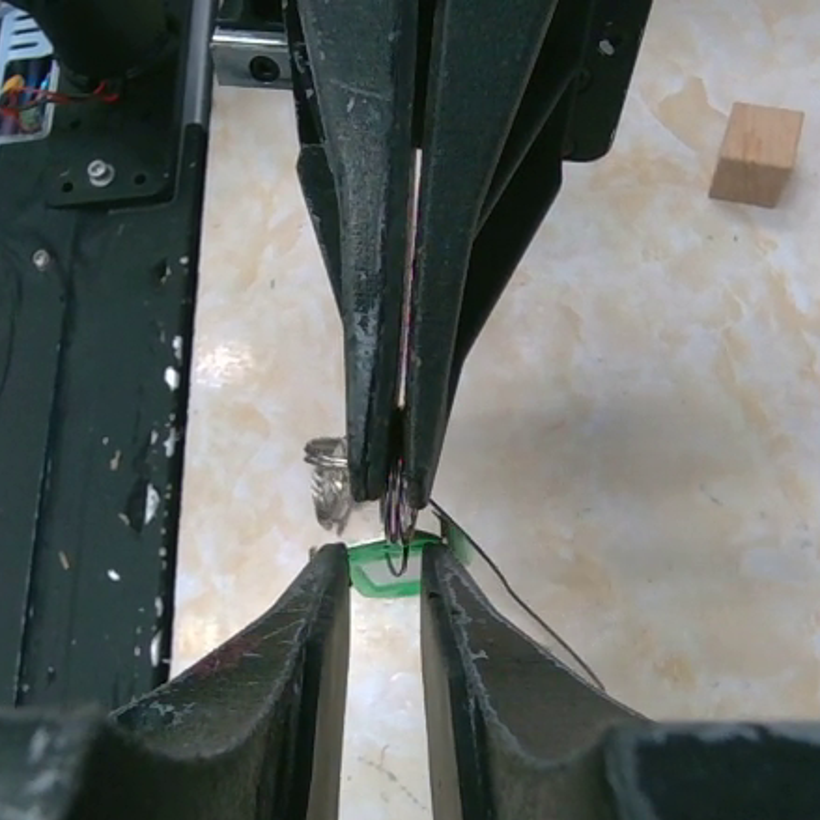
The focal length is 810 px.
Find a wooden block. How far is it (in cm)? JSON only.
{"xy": [755, 163], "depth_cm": 34.2}
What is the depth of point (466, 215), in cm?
10.8
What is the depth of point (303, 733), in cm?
8.6
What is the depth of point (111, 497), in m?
0.37
